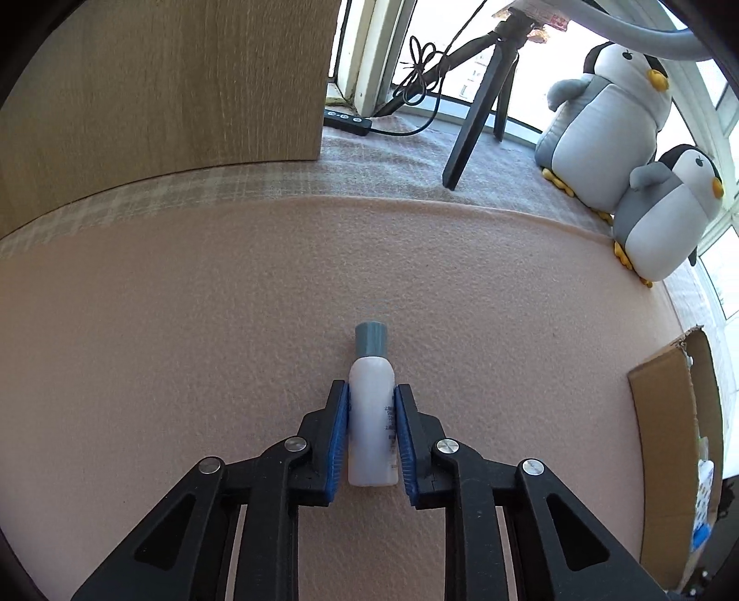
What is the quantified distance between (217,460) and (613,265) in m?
0.389

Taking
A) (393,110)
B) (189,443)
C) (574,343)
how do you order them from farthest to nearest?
(393,110)
(574,343)
(189,443)

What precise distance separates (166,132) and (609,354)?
1.308 feet

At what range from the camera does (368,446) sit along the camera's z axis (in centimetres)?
10.2

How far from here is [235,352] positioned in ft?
0.409

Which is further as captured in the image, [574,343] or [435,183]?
[435,183]

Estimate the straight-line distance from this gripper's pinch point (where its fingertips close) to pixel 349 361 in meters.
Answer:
0.017

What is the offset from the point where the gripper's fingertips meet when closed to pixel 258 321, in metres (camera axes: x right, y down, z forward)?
(-0.056, -0.032, 0.003)

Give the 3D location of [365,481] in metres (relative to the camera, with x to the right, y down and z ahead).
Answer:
(-0.002, 0.065, 0.098)

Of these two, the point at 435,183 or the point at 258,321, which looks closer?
the point at 258,321

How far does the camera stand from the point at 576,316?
0.184 m

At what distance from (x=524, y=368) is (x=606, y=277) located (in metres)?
0.189

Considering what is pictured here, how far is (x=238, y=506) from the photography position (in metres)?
0.063

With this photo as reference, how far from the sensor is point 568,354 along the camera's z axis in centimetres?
16.5

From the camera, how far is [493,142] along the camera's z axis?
303 millimetres

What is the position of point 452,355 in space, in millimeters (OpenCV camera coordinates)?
(43, 21, 147)

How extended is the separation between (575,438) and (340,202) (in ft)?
0.733

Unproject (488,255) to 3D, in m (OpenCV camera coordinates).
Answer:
(0.084, -0.043, 0.189)

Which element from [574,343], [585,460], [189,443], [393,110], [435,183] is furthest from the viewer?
[393,110]

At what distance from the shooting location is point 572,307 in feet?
0.615

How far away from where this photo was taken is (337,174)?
7.84 inches

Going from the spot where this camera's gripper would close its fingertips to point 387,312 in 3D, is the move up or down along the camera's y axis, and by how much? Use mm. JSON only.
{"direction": "up", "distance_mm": 36}

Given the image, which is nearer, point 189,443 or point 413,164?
point 189,443

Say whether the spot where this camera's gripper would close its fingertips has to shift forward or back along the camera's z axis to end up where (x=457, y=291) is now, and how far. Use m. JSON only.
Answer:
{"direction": "forward", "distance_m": 0.037}

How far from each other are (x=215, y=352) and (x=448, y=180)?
21.4 cm

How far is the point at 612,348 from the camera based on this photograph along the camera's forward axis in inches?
7.10

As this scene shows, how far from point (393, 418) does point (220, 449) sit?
0.078 m
